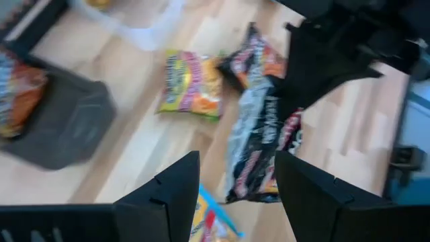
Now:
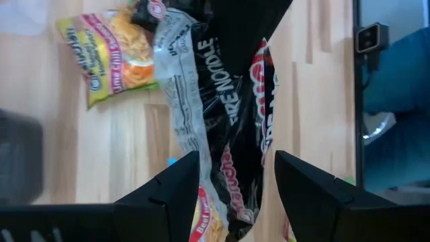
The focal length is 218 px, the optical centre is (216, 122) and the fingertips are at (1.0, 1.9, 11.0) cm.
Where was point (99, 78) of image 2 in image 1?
[176, 96]
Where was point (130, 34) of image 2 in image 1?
[210, 75]
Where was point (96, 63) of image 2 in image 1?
[178, 84]
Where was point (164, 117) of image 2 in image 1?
[204, 146]
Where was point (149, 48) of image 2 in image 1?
[221, 89]
